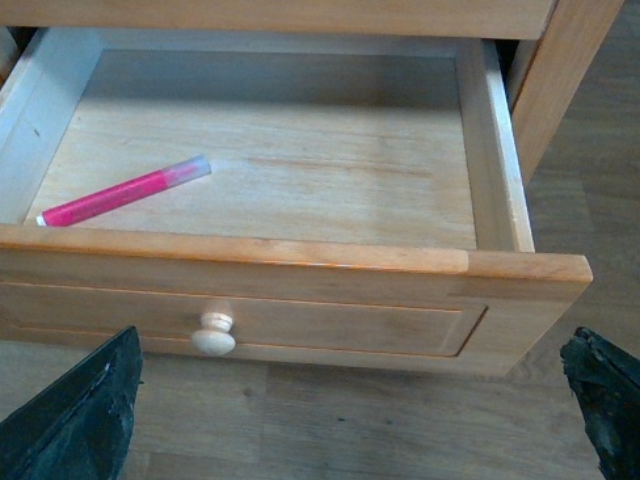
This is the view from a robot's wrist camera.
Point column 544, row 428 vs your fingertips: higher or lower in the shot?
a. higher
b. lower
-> b
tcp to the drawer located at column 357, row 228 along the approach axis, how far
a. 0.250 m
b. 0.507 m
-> a
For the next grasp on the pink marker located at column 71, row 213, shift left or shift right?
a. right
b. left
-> b
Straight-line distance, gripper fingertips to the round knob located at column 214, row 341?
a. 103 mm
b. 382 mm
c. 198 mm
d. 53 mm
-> c
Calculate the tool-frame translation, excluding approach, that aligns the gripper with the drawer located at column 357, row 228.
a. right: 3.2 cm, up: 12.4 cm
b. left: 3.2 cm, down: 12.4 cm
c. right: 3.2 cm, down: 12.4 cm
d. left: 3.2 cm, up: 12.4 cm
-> c
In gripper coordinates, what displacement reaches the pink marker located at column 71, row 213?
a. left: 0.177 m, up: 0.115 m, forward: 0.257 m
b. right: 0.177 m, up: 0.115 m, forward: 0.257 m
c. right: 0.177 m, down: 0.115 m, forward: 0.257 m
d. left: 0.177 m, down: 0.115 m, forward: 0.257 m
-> d
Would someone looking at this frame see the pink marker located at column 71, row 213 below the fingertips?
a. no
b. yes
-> a
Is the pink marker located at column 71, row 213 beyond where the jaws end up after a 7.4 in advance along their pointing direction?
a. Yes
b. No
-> a
